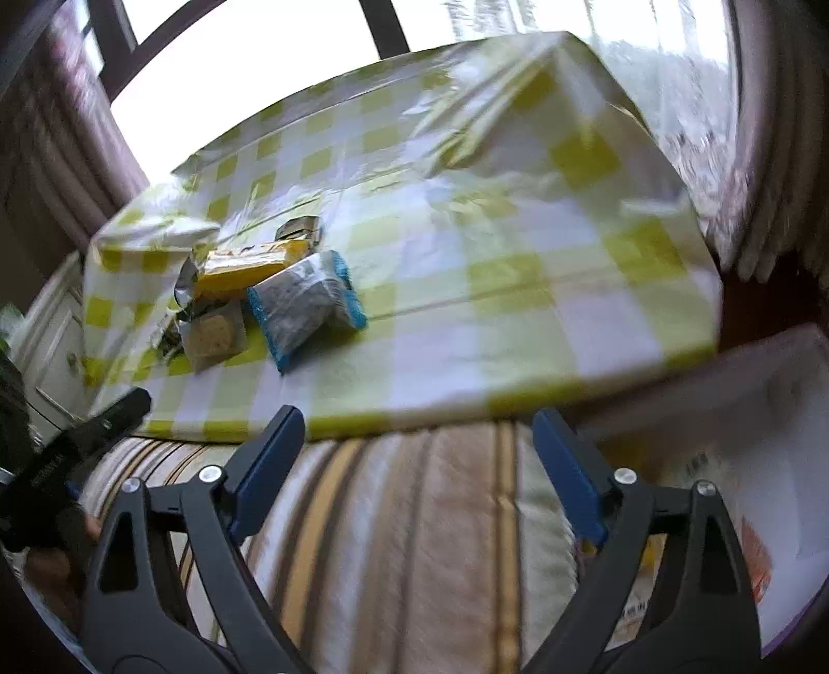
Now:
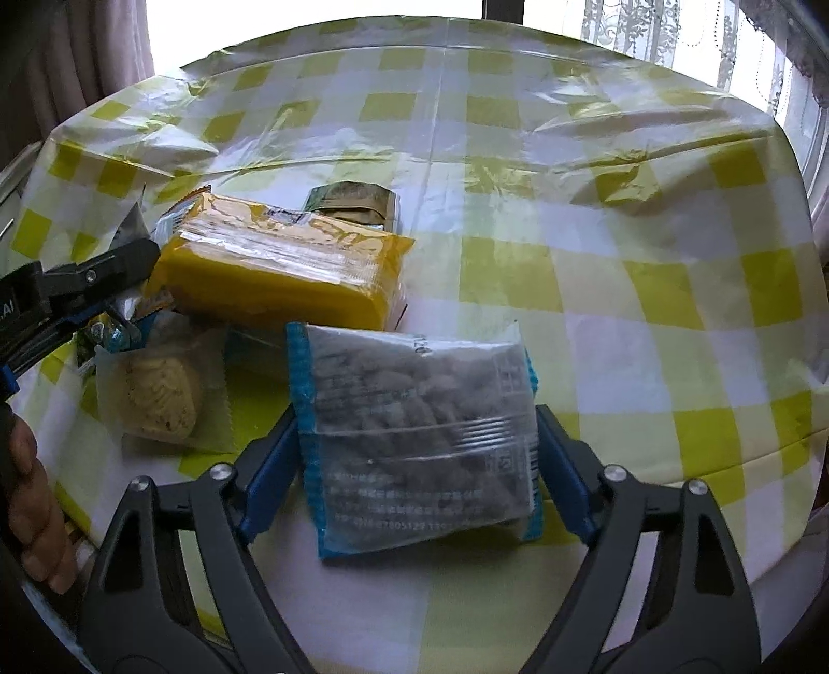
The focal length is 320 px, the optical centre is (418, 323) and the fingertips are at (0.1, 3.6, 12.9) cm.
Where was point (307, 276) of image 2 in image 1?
[260, 265]
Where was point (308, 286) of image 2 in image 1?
[260, 268]
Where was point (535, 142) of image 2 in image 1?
[407, 148]
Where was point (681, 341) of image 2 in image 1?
[487, 228]
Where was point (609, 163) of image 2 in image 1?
[448, 140]
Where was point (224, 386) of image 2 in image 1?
[242, 321]
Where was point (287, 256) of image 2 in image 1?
[253, 260]
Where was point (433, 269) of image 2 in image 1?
[335, 246]
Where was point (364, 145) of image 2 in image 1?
[305, 193]
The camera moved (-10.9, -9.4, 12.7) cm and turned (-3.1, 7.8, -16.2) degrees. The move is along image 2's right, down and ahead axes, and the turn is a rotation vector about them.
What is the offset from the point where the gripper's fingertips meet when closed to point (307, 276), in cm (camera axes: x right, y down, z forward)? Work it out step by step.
In image 1: (260, 265)
Lens distortion: too large to triangulate
Depth by eye ≈ 11.1 cm
Right of the camera ≈ -4.1 cm
Down from the camera ≈ -1.7 cm
Offset = (right, down, depth) - fingertips = (-4.1, -1.7, 11.1) - (0.1, 3.6, 12.9) = (-4.2, -5.3, -1.8) cm
If I closed now, would that point be between the fingertips? no
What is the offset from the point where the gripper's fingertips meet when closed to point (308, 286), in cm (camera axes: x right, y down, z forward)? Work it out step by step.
In image 1: (260, 268)
Lens distortion: too large to triangulate
Depth by eye ≈ 11.0 cm
Right of the camera ≈ -4.0 cm
Down from the camera ≈ -1.3 cm
Offset = (right, down, depth) - fingertips = (-4.0, -1.3, 11.0) - (0.1, 3.6, 12.9) = (-4.1, -4.9, -1.9) cm
If I closed now, would that point be between the fingertips? no
